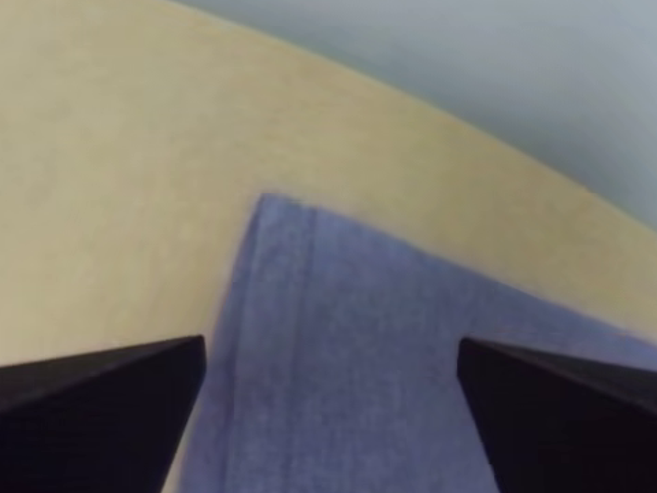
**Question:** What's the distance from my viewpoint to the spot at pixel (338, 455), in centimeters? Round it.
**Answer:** 16

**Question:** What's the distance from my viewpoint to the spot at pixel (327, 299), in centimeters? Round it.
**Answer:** 18

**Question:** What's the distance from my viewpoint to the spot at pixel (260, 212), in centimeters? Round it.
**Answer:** 18

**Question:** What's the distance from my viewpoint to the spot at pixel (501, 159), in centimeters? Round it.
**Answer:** 22

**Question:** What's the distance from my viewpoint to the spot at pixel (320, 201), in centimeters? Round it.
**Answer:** 19

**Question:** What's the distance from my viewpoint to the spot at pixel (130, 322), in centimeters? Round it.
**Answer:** 16

